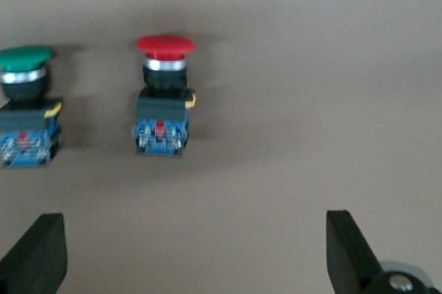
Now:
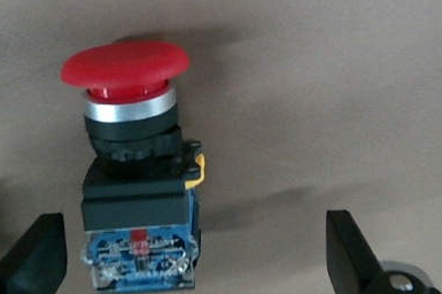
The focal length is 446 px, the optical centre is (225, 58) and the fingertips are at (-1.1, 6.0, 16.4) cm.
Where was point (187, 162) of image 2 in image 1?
[187, 95]
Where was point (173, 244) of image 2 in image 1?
[175, 131]
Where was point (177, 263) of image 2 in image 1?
[176, 142]
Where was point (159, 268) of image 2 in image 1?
[167, 143]
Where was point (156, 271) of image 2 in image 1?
[165, 145]
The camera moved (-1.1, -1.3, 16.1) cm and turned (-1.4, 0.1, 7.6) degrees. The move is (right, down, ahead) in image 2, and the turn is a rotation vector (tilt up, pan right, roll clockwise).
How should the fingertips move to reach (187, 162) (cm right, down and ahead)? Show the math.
Match in image 1: (187, 95)
Lens distortion: small
With the camera's turn undone = (187, 95) rotated by (1.4, -0.1, -7.6) degrees = (191, 89)
Shift in y = 89 - 162 = -73 px
Pixels from centre = 89 - 58 = 31 px
Depth = (focal length * move down - pixels from centre * move ahead) / shift = (446 * (-1.3) - 31 * 16.1) / (-73) = (-579.8 - 499.1) / (-73) = -1078.9 / (-73) = 14.8 cm
Right of the camera = (x - centre x) * depth / focal length = (187 - 225) * 14.8 / 446 = -1.3 cm
Down from the camera = (y - centre y) * depth / focal length = (162 - 58) * 14.8 / 446 = 3.5 cm
From the fingertips = (right, down, depth) - fingertips = (-1.3, 3.5, 14.8) - (-1.1, 6.0, 16.4) = (-0.2, -2.5, -1.6) cm
Between the fingers? no
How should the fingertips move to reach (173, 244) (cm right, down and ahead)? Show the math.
Match in image 1: (175, 131)
Lens distortion: small
With the camera's turn undone = (175, 131) rotated by (1.4, -0.1, -7.6) degrees = (184, 126)
Shift in y = 126 - 244 = -118 px
Pixels from centre = 126 - 58 = 68 px
Depth = (focal length * move down - pixels from centre * move ahead) / shift = (446 * (-1.3) - 68 * 16.1) / (-118) = (-579.8 - 1094.8) / (-118) = -1674.6 / (-118) = 14.2 cm
Right of the camera = (x - centre x) * depth / focal length = (173 - 225) * 14.2 / 446 = -1.7 cm
Down from the camera = (y - centre y) * depth / focal length = (244 - 58) * 14.2 / 446 = 5.9 cm
From the fingertips = (right, down, depth) - fingertips = (-1.7, 5.9, 14.2) - (-1.1, 6.0, 16.4) = (-0.6, -0.1, -2.2) cm
Between the fingers? yes
